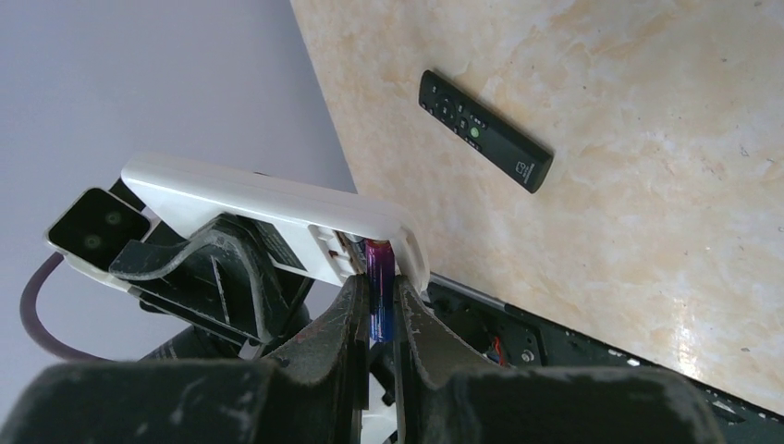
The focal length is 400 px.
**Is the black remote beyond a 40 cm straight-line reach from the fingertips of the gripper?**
no

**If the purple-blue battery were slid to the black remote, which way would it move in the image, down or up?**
up

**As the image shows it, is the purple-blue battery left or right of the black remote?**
left

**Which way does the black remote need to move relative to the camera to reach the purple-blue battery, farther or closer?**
closer

